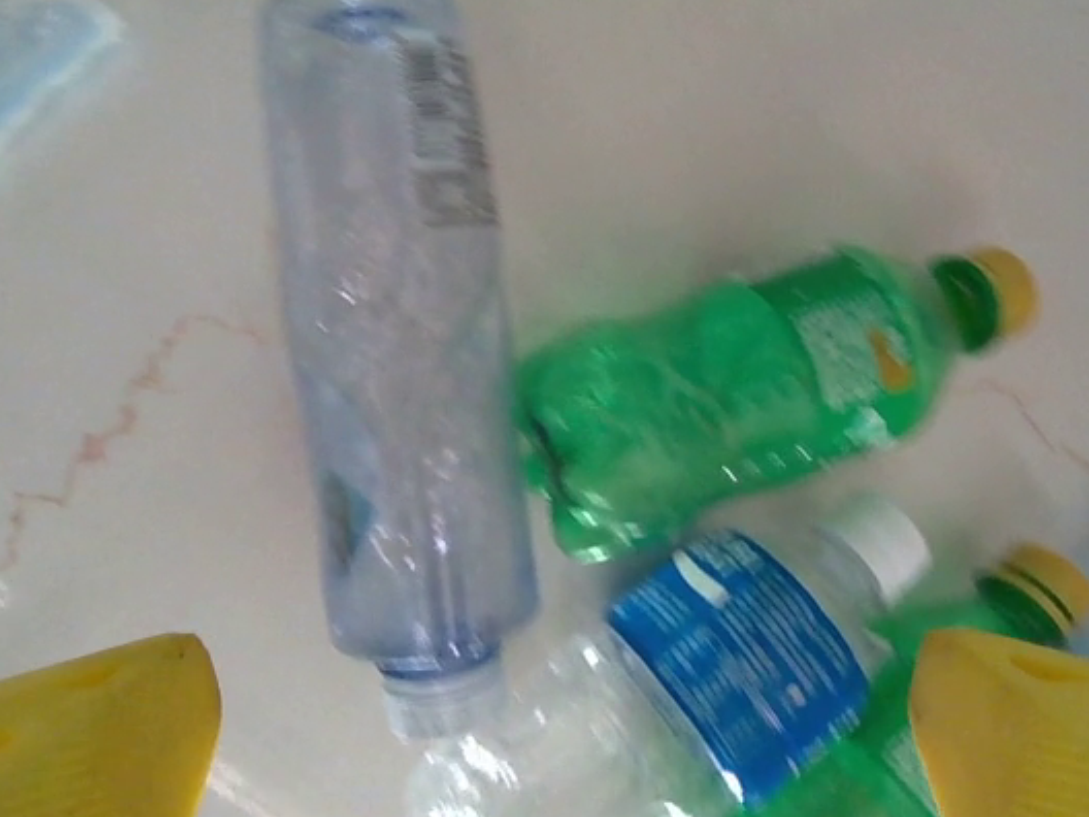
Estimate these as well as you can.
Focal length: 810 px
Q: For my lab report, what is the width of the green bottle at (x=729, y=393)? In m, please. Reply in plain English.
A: Around 0.052 m, I'd say.
